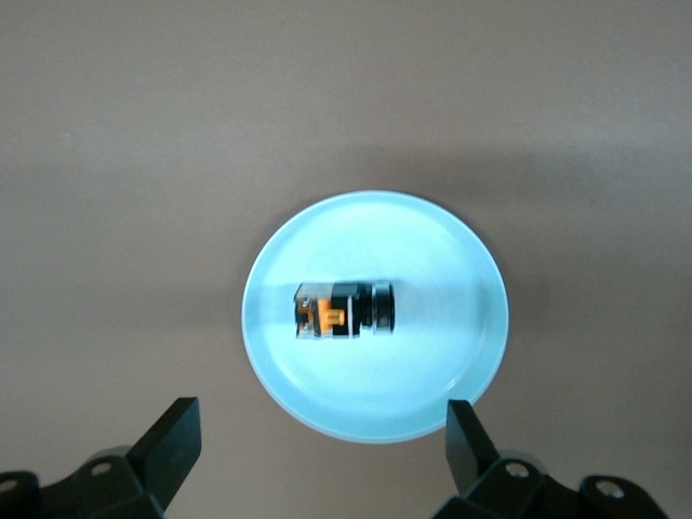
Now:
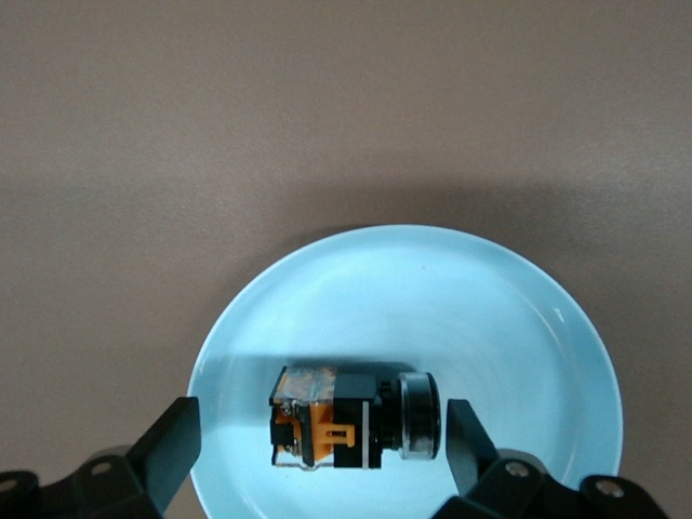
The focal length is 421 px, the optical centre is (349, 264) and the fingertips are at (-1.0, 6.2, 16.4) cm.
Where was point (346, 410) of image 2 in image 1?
[338, 303]
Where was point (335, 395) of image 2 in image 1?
[332, 295]
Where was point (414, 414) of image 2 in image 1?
[379, 306]
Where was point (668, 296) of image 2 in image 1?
[550, 231]
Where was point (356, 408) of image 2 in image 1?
[344, 301]
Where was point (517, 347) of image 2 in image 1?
[447, 269]
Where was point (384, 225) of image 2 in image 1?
[361, 192]
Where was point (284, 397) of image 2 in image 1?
[302, 297]
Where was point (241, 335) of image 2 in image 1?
[274, 264]
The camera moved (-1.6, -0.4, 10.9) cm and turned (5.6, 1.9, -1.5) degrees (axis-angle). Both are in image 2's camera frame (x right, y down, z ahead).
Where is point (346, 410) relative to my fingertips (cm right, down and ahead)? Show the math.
Same point in image 1: (338, 303)
Lens distortion: small
Without the rotation = (338, 303) rotated by (-5.6, -1.9, 1.5) degrees = (322, 345)
Parallax in y = 345 - 410 = -65 px
Pixels from centre = 345 - 264 = 81 px
Depth = (focal length * move down - pixels from centre * move ahead) / parallax = (421 * (-0.4) - 81 * 10.9) / (-65) = (-168.4 - 882.9) / (-65) = -1051.3 / (-65) = 16.2 cm
Right of the camera = (x - centre x) * depth / focal length = (346 - 349) * 16.2 / 421 = -0.1 cm
Down from the camera = (y - centre y) * depth / focal length = (410 - 264) * 16.2 / 421 = 5.6 cm
Offset = (right, down, depth) - fingertips = (-0.1, 5.6, 16.2) - (-1.0, 6.2, 16.4) = (0.9, -0.6, -0.2) cm
Would the fingertips close on that exact spot? yes
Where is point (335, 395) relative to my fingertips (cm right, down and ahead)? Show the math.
Same point in image 1: (332, 295)
Lens distortion: small
Without the rotation = (332, 295) rotated by (-5.6, -1.9, 1.5) degrees = (316, 336)
Parallax in y = 336 - 395 = -59 px
Pixels from centre = 336 - 264 = 72 px
Depth = (focal length * move down - pixels from centre * move ahead) / parallax = (421 * (-0.4) - 72 * 10.9) / (-59) = (-168.4 - 784.8) / (-59) = -953.2 / (-59) = 16.2 cm
Right of the camera = (x - centre x) * depth / focal length = (335 - 349) * 16.2 / 421 = -0.5 cm
Down from the camera = (y - centre y) * depth / focal length = (395 - 264) * 16.2 / 421 = 5.0 cm
Offset = (right, down, depth) - fingertips = (-0.5, 5.0, 16.2) - (-1.0, 6.2, 16.4) = (0.5, -1.2, -0.2) cm
Would the fingertips close on that exact spot? maybe
